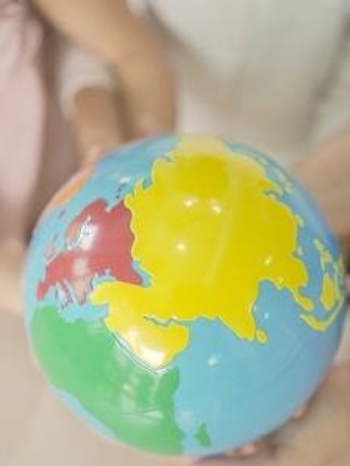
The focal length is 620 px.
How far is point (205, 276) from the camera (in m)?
0.510
